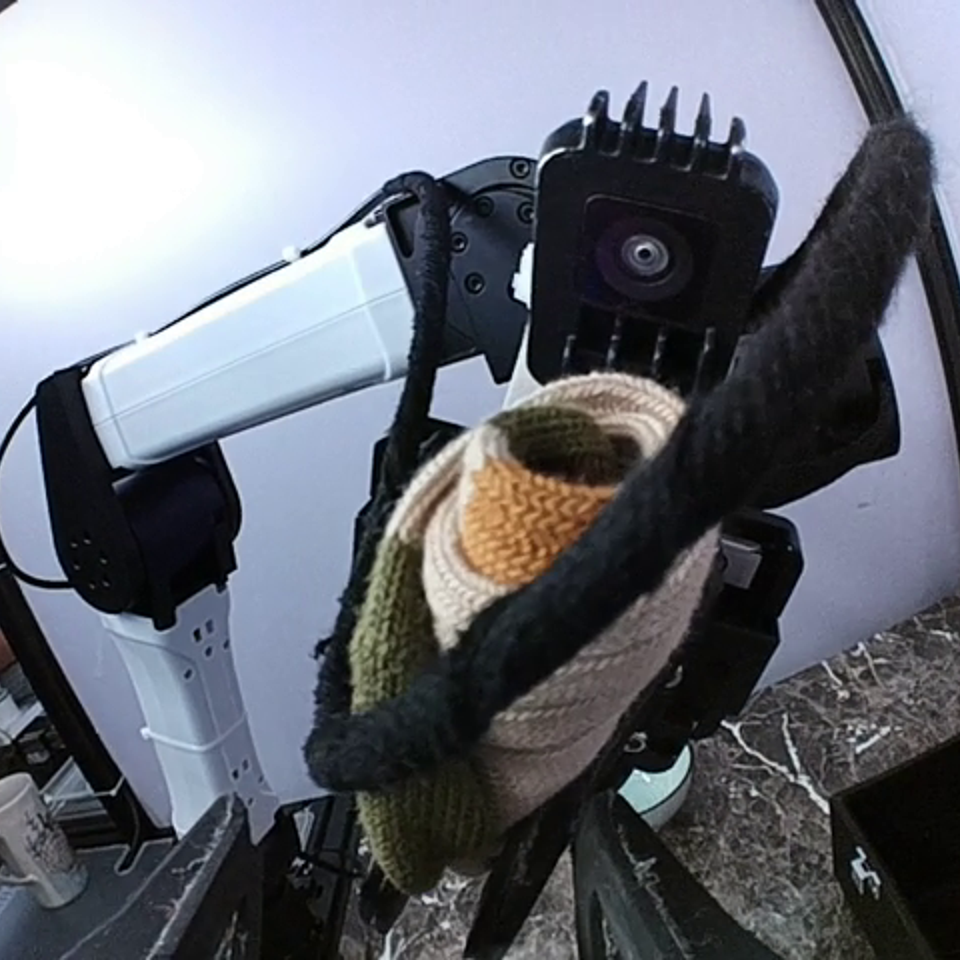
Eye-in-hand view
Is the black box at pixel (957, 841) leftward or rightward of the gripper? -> Right.
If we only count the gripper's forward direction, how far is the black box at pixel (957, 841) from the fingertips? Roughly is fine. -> 4 inches.
